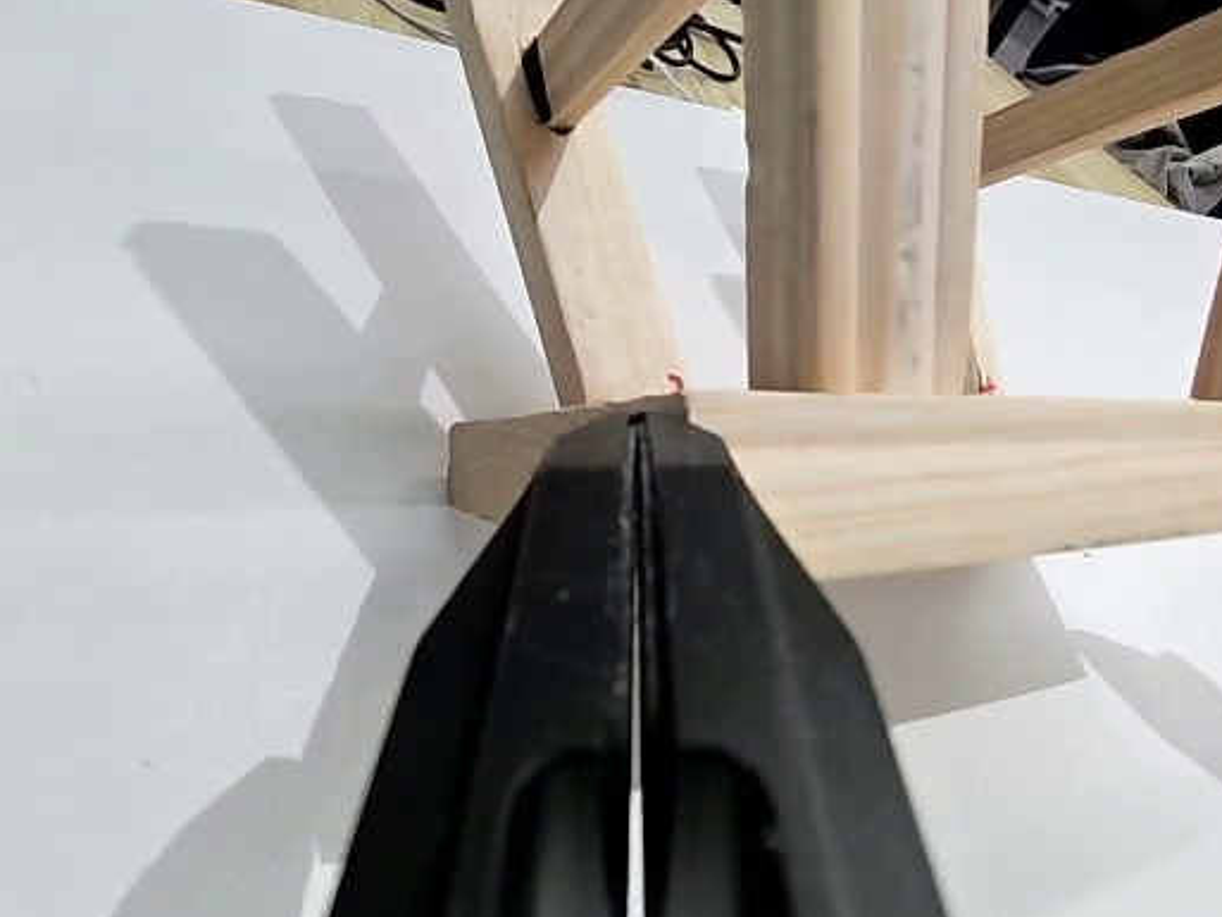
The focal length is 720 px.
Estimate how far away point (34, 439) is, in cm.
17.7
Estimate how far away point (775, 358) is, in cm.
11.6
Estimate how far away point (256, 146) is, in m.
0.280
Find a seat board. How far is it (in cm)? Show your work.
Position in the image: (1025, 479)
Edges: (926, 567), (929, 398)
Size in pixels = √((929 - 926)² + (567 - 398)²) = 169 px
True size ≈ 2.7 cm
Distance = focal length · true size / size in pixels = 720 · 2.7 / 169 = 11.5 cm
